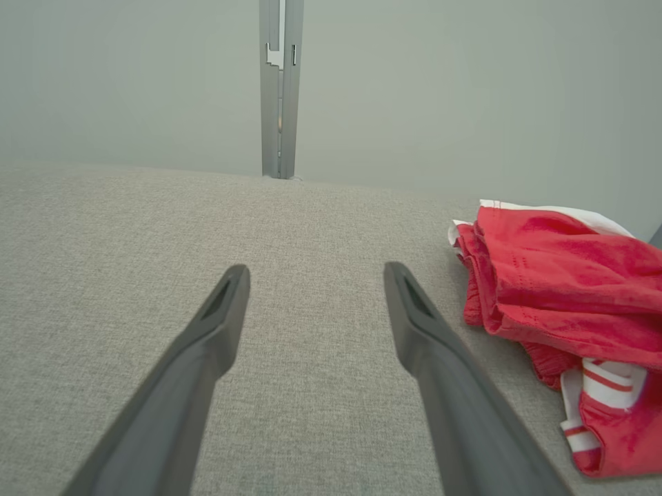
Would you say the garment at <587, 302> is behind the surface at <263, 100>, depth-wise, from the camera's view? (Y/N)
N
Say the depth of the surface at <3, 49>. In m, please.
0.588 metres
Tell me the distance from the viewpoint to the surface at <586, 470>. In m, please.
0.177 metres
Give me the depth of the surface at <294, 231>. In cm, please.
32.3 centimetres
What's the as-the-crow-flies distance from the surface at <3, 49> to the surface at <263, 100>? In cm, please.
52.4 centimetres
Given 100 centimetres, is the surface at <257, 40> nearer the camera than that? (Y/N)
Y
